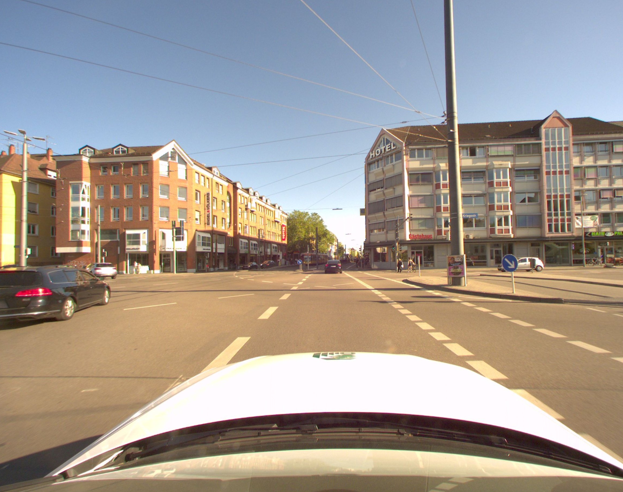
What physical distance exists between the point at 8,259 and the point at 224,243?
29.0 meters

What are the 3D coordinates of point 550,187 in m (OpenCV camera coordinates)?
(30.12, -7.20, 30.84)

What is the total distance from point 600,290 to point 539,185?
30.8 meters

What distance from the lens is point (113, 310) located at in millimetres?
8959

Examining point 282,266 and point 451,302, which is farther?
point 282,266

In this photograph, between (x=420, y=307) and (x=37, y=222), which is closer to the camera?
(x=420, y=307)

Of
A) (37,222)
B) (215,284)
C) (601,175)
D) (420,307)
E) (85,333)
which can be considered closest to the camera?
(85,333)

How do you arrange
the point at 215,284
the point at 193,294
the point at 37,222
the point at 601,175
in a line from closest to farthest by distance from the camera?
the point at 193,294 → the point at 215,284 → the point at 601,175 → the point at 37,222

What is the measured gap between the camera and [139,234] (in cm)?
3896

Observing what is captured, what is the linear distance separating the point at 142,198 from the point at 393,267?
40.6 meters

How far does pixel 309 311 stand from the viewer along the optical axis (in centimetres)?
723

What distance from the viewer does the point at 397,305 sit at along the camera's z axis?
24.9ft

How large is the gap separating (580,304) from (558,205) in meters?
36.6

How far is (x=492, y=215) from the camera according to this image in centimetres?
3202

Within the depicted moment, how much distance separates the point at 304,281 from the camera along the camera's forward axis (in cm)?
1779

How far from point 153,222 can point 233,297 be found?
35.0m

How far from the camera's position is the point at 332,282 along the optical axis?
1612 centimetres

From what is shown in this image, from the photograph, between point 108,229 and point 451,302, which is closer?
point 451,302

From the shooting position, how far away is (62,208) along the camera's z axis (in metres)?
40.1

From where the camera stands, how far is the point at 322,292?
11.3m

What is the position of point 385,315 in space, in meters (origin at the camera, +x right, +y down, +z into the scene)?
(1.88, 1.71, 6.35)

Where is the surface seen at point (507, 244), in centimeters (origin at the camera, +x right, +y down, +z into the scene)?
(2837, -20, 3568)

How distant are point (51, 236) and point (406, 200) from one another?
56.6m
